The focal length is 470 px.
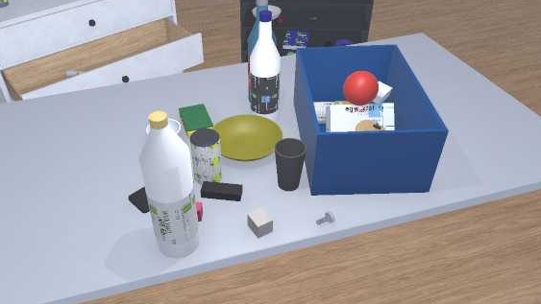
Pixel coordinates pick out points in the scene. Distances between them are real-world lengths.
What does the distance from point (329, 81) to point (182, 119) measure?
41.6 centimetres

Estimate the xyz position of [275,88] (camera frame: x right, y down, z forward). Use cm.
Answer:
(1.1, -16.1, 118.9)

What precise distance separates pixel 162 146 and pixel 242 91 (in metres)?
0.67

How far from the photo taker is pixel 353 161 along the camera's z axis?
3.264 feet

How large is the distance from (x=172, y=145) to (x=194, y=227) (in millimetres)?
204

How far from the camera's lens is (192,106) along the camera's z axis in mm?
1275

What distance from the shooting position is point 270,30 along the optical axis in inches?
43.64

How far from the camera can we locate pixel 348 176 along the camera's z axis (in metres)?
1.02

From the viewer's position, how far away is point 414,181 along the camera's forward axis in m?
1.04

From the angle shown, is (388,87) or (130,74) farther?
(130,74)

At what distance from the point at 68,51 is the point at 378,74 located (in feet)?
4.27

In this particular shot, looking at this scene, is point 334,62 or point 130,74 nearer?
point 334,62

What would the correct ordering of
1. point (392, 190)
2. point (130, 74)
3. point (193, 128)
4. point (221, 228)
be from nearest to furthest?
point (221, 228)
point (392, 190)
point (193, 128)
point (130, 74)

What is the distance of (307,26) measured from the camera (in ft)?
9.07

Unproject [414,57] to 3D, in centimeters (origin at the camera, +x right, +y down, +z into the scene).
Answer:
(46.4, -30.8, 155.8)

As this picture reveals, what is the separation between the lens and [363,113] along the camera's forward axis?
1.13 meters

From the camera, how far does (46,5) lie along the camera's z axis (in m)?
1.73
